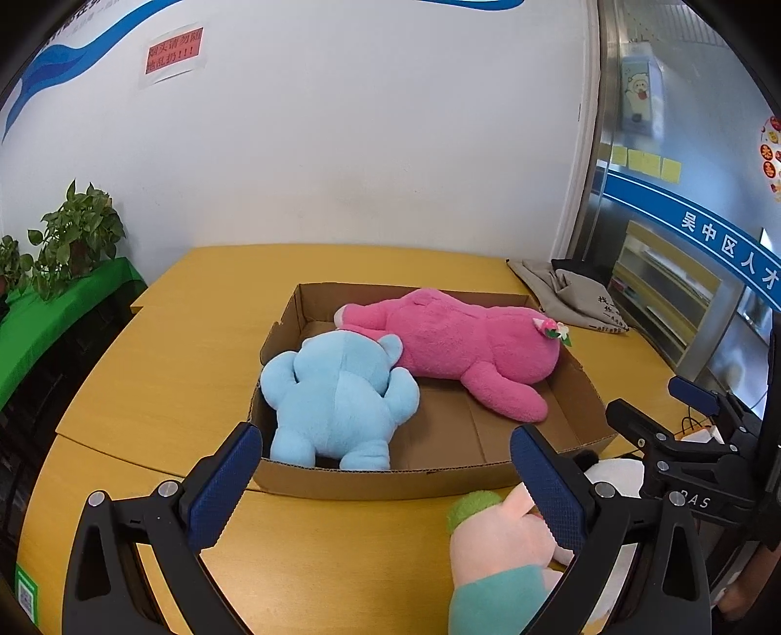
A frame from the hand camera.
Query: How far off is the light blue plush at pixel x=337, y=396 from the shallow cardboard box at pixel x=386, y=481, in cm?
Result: 9.7 cm
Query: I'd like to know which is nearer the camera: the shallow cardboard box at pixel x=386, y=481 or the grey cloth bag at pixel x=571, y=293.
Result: the shallow cardboard box
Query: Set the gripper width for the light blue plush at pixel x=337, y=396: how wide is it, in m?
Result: 0.177 m
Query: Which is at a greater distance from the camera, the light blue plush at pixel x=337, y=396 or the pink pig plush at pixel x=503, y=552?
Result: the light blue plush
